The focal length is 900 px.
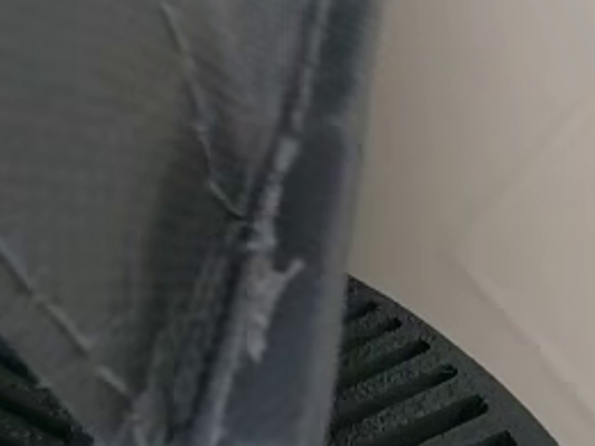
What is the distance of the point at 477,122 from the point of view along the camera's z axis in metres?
0.215

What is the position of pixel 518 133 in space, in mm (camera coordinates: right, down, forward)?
(50, -20, 206)

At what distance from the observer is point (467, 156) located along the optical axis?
0.213 metres

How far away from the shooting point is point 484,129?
21.3 cm

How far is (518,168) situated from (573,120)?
0.016 meters

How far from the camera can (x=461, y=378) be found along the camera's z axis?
93mm

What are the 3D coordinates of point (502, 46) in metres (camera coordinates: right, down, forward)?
(0.049, -0.043, 0.218)

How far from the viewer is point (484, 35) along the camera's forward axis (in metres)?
0.224

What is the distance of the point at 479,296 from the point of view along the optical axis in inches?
7.74

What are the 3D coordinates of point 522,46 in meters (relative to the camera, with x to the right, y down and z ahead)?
(0.053, -0.042, 0.214)

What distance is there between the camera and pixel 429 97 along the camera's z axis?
22.8 cm

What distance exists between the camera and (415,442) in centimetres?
8.6

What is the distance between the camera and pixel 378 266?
0.712 ft
